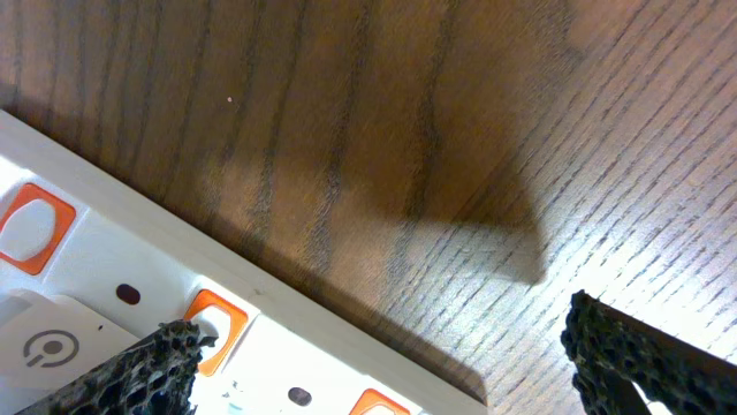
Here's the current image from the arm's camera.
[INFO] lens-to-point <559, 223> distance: 4.1in
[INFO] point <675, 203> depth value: 3.8in
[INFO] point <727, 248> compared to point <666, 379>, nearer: Point <666, 379>
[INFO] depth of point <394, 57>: 3.7in
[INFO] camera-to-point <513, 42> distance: 3.5in
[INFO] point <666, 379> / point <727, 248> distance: 2.4in
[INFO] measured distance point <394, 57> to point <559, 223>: 2.5in
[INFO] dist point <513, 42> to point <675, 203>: 2.4in
